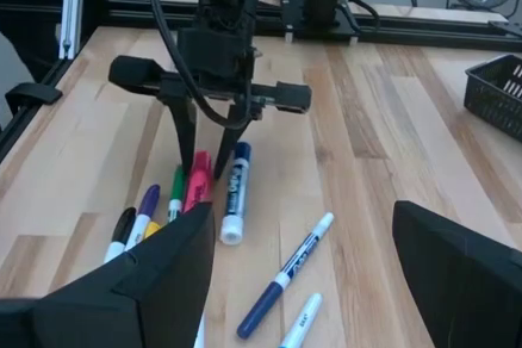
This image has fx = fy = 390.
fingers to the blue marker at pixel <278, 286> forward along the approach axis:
143 mm.
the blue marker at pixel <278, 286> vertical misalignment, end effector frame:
148 mm down.
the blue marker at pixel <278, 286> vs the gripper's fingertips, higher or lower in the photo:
Lower.
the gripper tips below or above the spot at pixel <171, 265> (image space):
Above.
